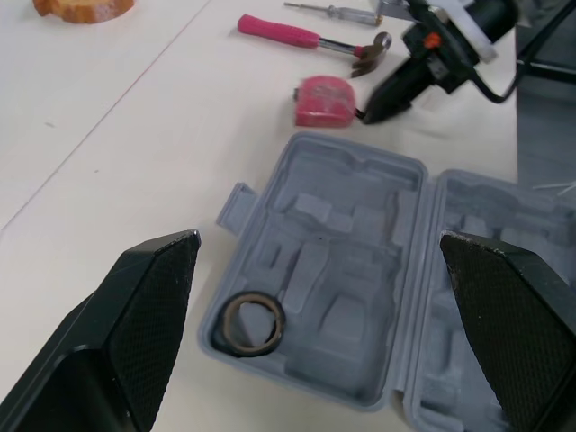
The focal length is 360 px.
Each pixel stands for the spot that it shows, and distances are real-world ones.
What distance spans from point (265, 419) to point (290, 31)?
0.390 metres

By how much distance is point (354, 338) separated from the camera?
0.225 m

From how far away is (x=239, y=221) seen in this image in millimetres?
256

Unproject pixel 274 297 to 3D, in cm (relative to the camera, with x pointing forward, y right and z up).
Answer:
(23.7, -0.9, -5.5)

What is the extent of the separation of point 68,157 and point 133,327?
0.323 metres

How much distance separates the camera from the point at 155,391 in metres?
0.070

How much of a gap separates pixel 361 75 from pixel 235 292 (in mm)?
279

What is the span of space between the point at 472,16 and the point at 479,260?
24.7 centimetres

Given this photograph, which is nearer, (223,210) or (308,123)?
(223,210)

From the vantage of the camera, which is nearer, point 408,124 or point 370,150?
point 370,150

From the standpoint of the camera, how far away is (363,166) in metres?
0.302

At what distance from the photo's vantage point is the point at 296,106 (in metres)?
0.339

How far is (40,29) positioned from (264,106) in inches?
13.19

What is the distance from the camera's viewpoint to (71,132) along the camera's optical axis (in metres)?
0.343

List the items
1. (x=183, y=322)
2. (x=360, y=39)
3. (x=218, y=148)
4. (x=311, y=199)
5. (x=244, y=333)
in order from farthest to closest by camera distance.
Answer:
(x=360, y=39)
(x=218, y=148)
(x=311, y=199)
(x=244, y=333)
(x=183, y=322)

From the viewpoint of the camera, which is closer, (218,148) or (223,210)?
(223,210)

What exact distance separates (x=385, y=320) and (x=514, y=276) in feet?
0.566

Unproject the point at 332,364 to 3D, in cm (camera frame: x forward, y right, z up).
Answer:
(21.8, 2.7, -9.2)

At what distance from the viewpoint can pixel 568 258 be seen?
257mm

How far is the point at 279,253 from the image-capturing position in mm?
258

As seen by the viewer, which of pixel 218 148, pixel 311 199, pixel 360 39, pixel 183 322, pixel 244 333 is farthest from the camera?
pixel 360 39

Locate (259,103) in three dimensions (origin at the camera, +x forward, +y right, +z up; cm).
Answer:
(36.3, -2.9, 11.5)

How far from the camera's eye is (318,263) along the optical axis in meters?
0.252
